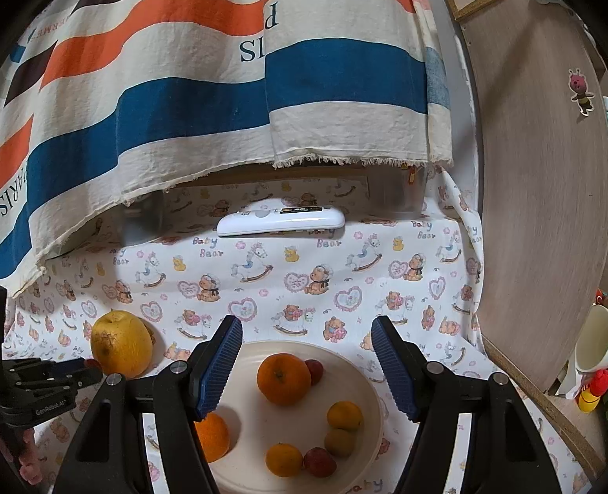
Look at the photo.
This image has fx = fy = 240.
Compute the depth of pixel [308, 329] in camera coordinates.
Somewhere near 29.6 centimeters.
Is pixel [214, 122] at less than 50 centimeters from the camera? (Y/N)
Y
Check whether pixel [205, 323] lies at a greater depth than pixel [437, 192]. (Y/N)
N
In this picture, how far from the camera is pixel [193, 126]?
20.9 centimeters, roughly.
